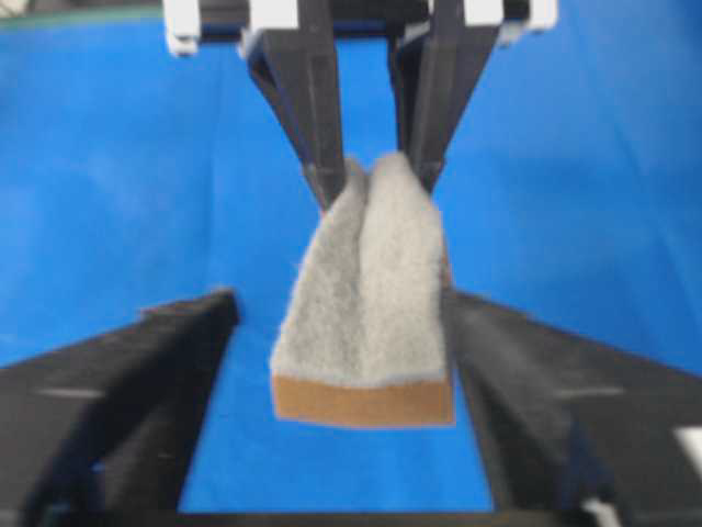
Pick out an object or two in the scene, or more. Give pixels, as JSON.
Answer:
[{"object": "sponge", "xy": [366, 296]}]

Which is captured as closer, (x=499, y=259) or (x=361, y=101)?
(x=499, y=259)

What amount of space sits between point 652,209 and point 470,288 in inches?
5.31

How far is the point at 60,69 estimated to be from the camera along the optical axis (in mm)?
608

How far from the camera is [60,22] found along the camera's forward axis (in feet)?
2.151

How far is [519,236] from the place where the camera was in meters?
0.453

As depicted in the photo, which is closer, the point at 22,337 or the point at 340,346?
the point at 340,346

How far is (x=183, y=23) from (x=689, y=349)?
310mm

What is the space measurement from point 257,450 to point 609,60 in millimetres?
403

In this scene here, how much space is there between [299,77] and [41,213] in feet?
1.005

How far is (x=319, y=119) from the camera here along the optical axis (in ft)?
0.881

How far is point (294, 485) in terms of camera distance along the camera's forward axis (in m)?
0.362

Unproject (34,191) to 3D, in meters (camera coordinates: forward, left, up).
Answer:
(0.513, 0.225, 0.059)

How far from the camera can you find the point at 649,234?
1.460 ft

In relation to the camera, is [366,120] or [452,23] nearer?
[452,23]

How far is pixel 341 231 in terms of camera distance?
0.255 metres

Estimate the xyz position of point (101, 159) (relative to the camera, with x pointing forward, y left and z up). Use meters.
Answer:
(0.529, 0.182, 0.085)

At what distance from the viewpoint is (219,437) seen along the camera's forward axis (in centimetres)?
38.2
